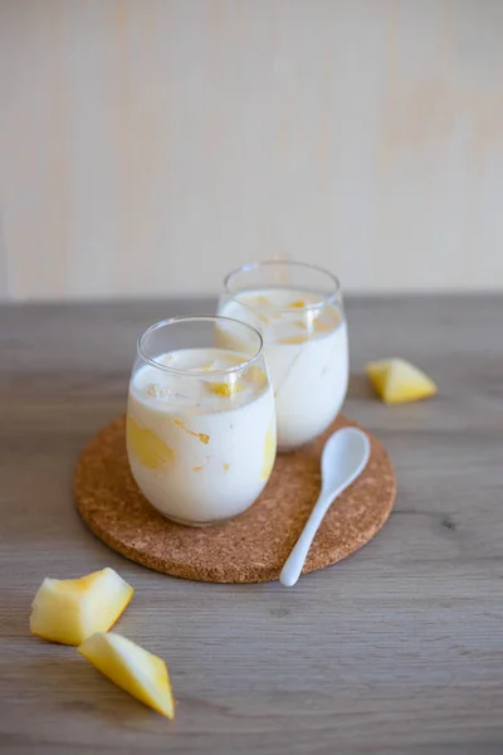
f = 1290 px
viewer distance to the stemless wine glass near <200, 418>: 28.4 inches
depth to the yellow melon piece in dessert near <78, 605>: 26.7 inches
depth reading for the white plastic spoon near <333, 485>: 31.8 inches
the round cork trivet near <240, 534> z-depth: 30.0 inches
the spot at pixel <492, 587> observed depth: 28.7 inches
est. distance the yellow melon piece in dessert near <78, 605> to the white plastic spoon near <333, 485>: 7.8 inches
camera-to-spot at pixel <240, 332> distance: 30.7 inches
camera range to the spot at pixel <184, 550>: 29.2 inches
